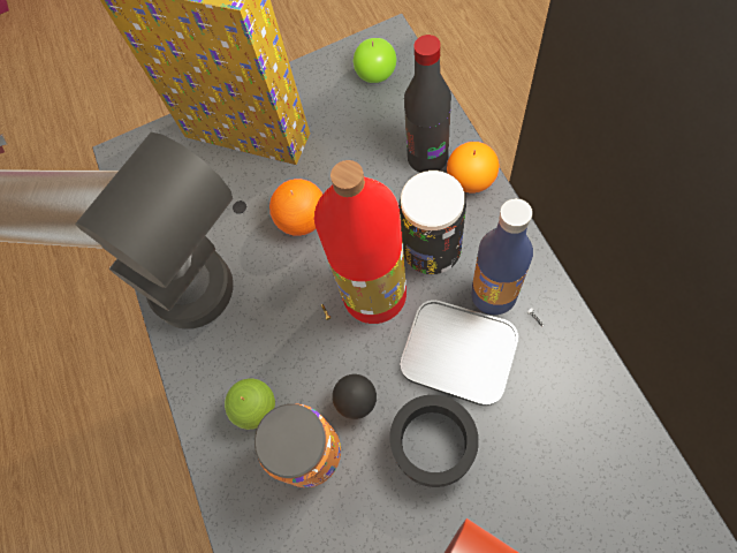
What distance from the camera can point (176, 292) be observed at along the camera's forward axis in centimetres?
76.0

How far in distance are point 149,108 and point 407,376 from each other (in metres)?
1.75

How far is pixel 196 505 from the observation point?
64.88 inches

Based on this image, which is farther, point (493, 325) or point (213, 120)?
point (213, 120)

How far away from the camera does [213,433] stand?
80.4cm

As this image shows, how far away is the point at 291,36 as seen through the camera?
2226 millimetres

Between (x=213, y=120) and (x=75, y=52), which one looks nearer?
(x=213, y=120)

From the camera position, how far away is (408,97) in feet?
2.60

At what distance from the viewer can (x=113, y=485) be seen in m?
1.69

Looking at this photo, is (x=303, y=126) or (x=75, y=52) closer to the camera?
(x=303, y=126)

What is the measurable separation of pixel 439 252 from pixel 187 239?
0.37m

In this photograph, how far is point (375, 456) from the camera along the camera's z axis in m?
0.78

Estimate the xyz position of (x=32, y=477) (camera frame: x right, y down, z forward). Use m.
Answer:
(-0.947, 0.568, 1.713)

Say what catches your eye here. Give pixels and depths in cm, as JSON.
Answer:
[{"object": "ball", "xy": [354, 396], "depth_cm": 75.1}, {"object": "jar", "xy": [297, 446], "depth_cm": 67.8}, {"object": "bottle", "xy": [503, 260], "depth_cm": 68.7}]

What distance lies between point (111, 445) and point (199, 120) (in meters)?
1.18

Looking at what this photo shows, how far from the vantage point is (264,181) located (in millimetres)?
941

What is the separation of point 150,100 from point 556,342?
6.051ft

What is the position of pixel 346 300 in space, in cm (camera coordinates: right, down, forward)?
(-2.8, 3.0, 79.2)
